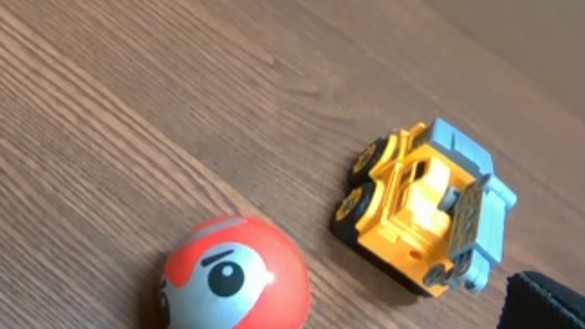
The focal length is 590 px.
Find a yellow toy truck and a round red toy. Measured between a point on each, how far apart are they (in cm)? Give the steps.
Yellow toy truck: pixel (425, 208), depth ~ 28.0 cm
Round red toy: pixel (237, 284), depth ~ 20.7 cm
Offset in the image plane ~ 9.3 cm
Depth offset = 28.0 - 20.7 = 7.3 cm
Straight-line distance = sqrt(offset in the image plane**2 + depth offset**2) = sqrt(9.3**2 + 7.3**2) = 11.8 cm
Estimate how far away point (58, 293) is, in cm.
23.1
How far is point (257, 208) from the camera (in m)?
0.307
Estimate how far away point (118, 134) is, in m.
0.300
